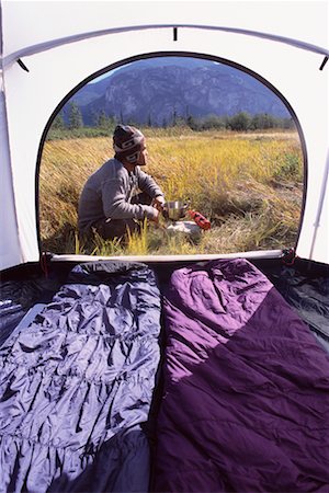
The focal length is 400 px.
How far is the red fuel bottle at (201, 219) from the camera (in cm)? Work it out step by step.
Edges: (190, 210), (209, 229)
Real span ≈ 19.5 cm
Span in pixels = sqrt((209 - 190)^2 + (229 - 210)^2) = 27 px
Depth = focal length * real span / span in pixels = 400 * 19.5 / 27 = 288.9 cm
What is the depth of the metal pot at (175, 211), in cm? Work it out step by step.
Edges: (162, 210), (187, 210)
Real span ≈ 17.6 cm
Span in pixels = 187 - 162 = 25 px
Depth = focal length * real span / span in pixels = 400 * 17.6 / 25 = 281.6 cm
